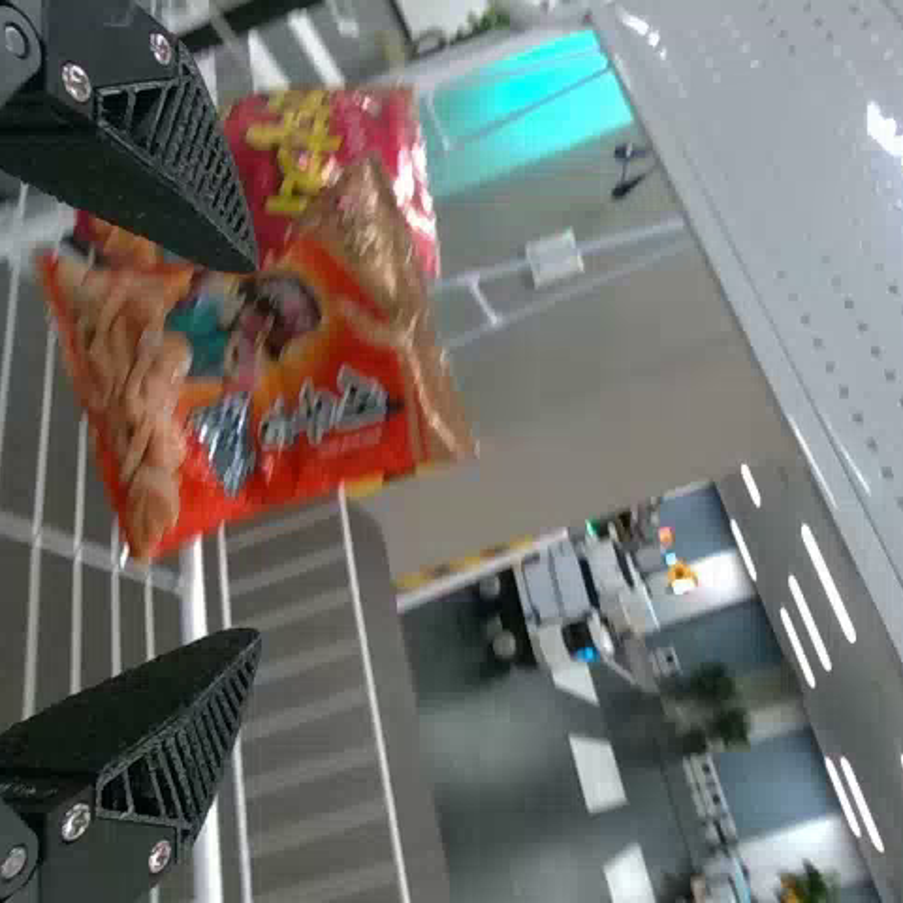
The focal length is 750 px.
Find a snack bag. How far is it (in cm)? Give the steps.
Location: (236, 394)
Endpoints: (87, 409), (427, 307)
Span in the image = √((427 - 87)² + (409 - 307)²) = 355 px
Real span ≈ 18.5 cm
Distance = focal length · real span / span in the image = 750 · 18.5 / 355 = 39.1 cm
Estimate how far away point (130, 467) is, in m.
0.379
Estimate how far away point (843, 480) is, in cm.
36.0
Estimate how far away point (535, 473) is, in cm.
183.7
